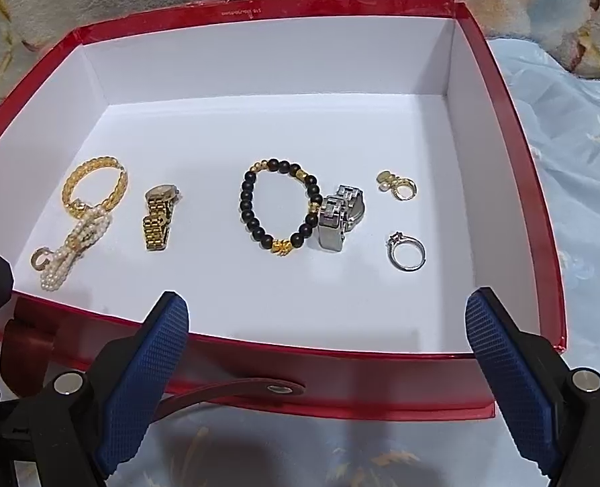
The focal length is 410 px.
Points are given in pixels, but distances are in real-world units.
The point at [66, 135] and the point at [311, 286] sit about 9.8 inches from each other.
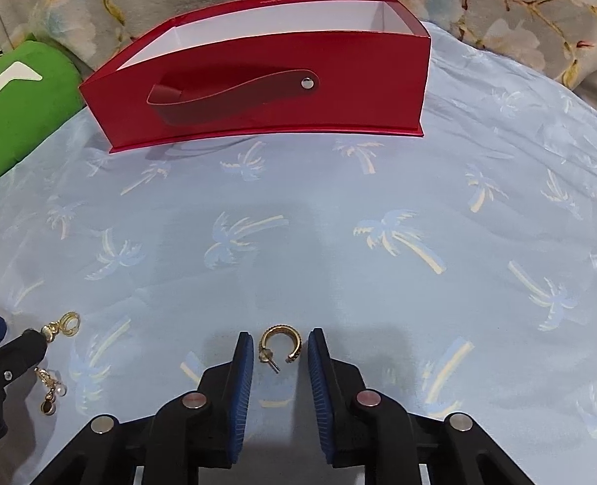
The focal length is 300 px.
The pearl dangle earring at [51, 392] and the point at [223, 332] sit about 4.1 inches from each other.
